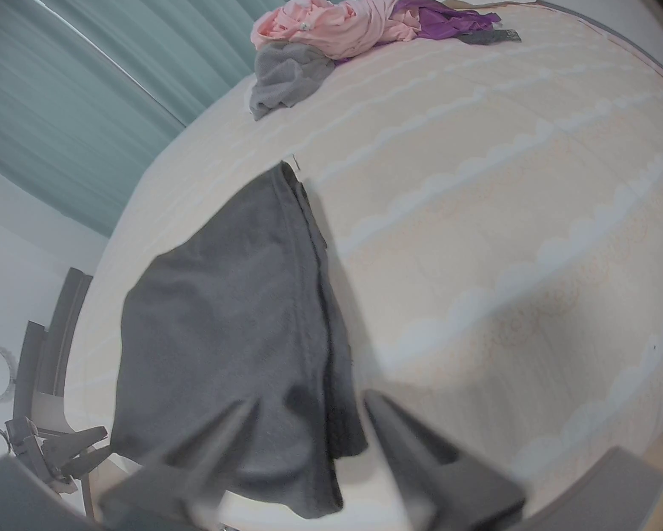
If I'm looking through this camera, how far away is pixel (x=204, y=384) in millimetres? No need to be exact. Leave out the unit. 146
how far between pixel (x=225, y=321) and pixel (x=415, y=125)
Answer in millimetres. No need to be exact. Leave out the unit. 237
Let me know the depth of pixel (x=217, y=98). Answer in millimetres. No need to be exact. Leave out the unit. 1115
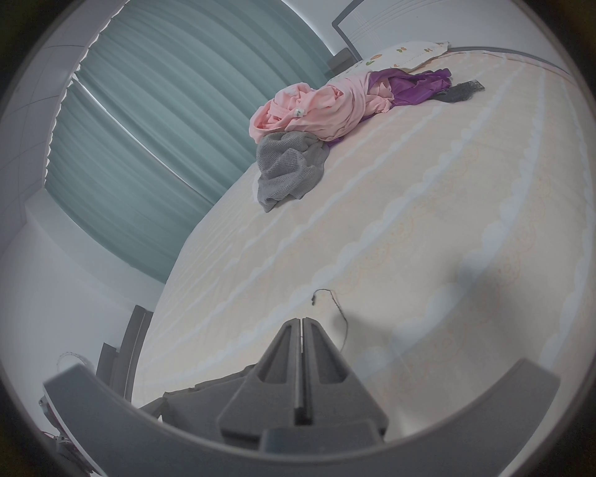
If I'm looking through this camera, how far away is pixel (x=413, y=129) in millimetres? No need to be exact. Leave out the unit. 166
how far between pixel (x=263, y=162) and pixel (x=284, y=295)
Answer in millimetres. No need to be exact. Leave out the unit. 225
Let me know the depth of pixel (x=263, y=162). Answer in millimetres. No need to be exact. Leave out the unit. 266
